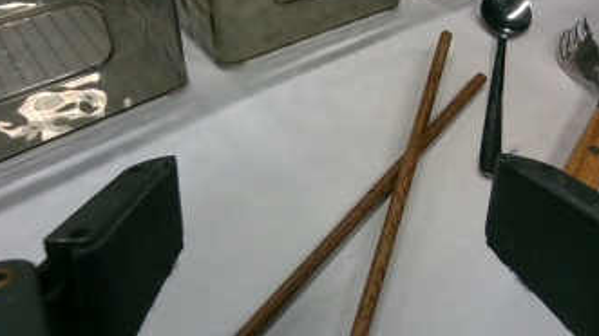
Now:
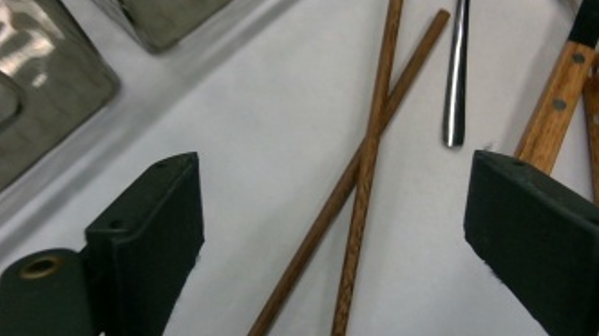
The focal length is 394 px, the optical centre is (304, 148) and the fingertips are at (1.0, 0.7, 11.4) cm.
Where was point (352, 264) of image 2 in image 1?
[385, 251]
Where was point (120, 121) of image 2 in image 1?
[179, 108]
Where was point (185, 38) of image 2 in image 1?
[251, 60]
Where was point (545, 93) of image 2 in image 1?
[580, 142]
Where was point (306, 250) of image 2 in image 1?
[338, 234]
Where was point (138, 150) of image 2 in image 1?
[188, 132]
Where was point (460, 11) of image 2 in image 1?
[496, 80]
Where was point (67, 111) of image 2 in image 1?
[134, 89]
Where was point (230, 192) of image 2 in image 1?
[268, 177]
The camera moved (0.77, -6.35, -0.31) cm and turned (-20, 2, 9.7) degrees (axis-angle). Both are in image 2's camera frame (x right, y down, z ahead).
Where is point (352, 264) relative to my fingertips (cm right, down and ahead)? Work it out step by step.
In image 1: (385, 251)
Lens distortion: small
Without the rotation = (385, 251) rotated by (20, -2, -9.7) degrees = (373, 98)
Disparity in y = 98 - 264 = -166 px
Pixels from centre = 98 - 148 = -50 px
Depth = (focal length * move down - pixels from centre * move ahead) / disparity = (394 * (-6.35) - (-50) * (-0.31)) / (-166) = (-2501.9 - 15.5) / (-166) = -2517.4 / (-166) = 15.2 cm
Right of the camera = (x - centre x) * depth / focal length = (352 - 304) * 15.2 / 394 = 1.9 cm
Down from the camera = (y - centre y) * depth / focal length = (264 - 148) * 15.2 / 394 = 4.5 cm
Offset = (right, down, depth) - fingertips = (1.9, 4.5, 15.2) - (1.0, 0.7, 11.4) = (0.9, 3.8, 3.8) cm
If I closed now, would that point be between the fingertips? no
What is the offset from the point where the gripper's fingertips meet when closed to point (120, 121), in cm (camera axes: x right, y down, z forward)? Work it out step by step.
In image 1: (179, 108)
Lens distortion: small
Without the rotation = (179, 108) rotated by (20, -2, -9.7) degrees = (133, -17)
Disparity in y = -17 - 121 = -138 px
Pixels from centre = -17 - 148 = -165 px
Depth = (focal length * move down - pixels from centre * move ahead) / disparity = (394 * (-6.35) - (-165) * (-0.31)) / (-138) = (-2501.9 - 51.15) / (-138) = -2553.05 / (-138) = 18.5 cm
Right of the camera = (x - centre x) * depth / focal length = (120 - 304) * 18.5 / 394 = -8.6 cm
Down from the camera = (y - centre y) * depth / focal length = (121 - 148) * 18.5 / 394 = -1.3 cm
Offset = (right, down, depth) - fingertips = (-8.6, -1.3, 18.5) - (1.0, 0.7, 11.4) = (-9.6, -2.0, 7.1) cm
If I closed now, would that point be between the fingertips? no
